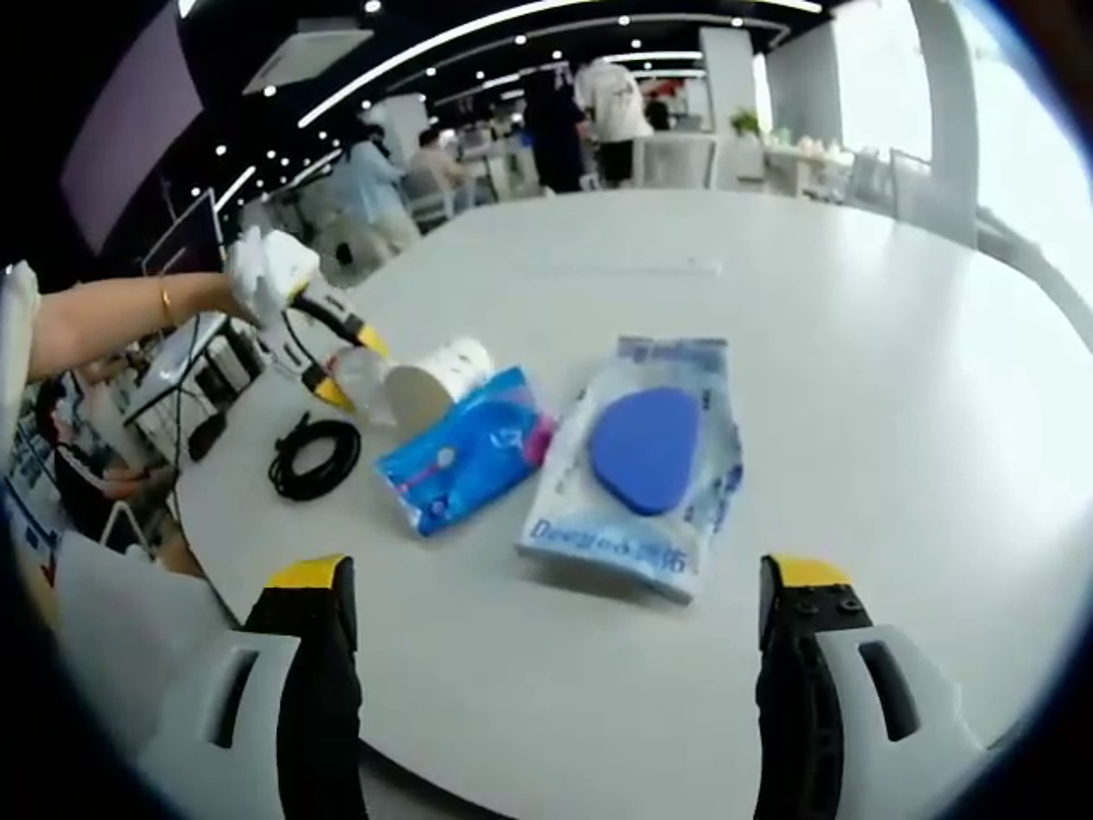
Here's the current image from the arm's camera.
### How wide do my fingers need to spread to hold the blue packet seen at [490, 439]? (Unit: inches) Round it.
3

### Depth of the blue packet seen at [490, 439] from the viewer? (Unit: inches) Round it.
10

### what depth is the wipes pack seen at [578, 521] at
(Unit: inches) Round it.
8

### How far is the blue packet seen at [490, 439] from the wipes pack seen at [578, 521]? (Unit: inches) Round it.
4

